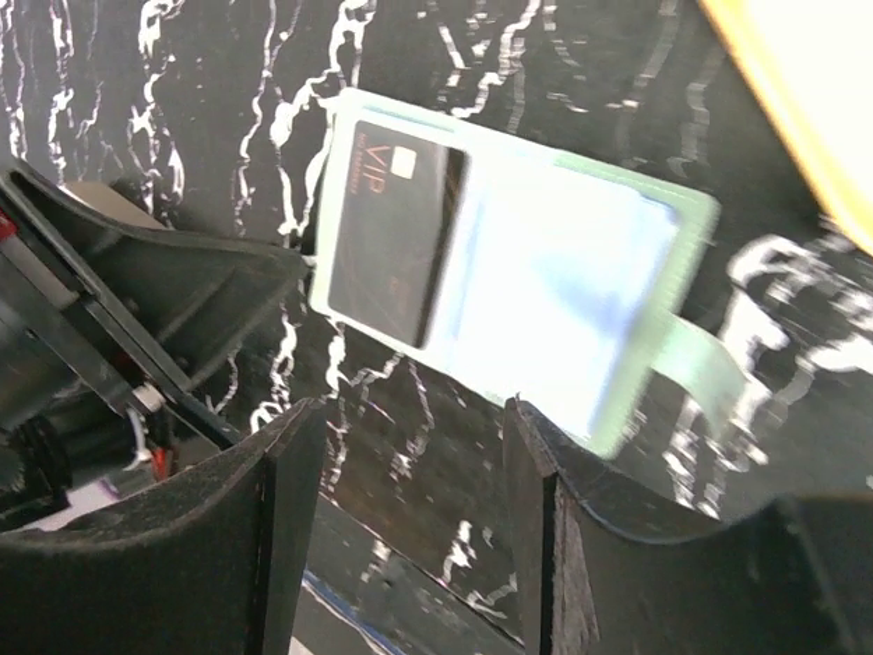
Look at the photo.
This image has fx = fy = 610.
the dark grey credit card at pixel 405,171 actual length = 8.4 cm.
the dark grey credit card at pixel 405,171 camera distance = 24.9 cm.
